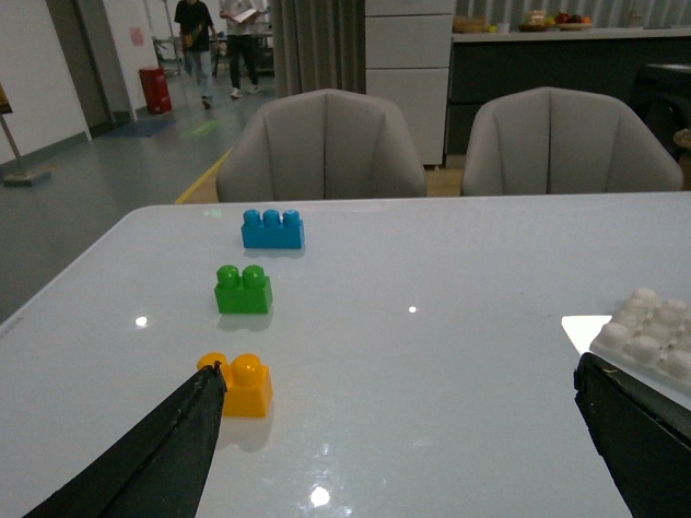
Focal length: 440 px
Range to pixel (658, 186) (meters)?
0.89 m
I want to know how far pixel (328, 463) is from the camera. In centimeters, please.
36 cm
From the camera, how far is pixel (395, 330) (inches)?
20 in
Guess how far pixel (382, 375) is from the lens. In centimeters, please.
45 cm
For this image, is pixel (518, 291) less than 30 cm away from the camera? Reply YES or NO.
NO
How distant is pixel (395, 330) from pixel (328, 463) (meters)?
0.19 m
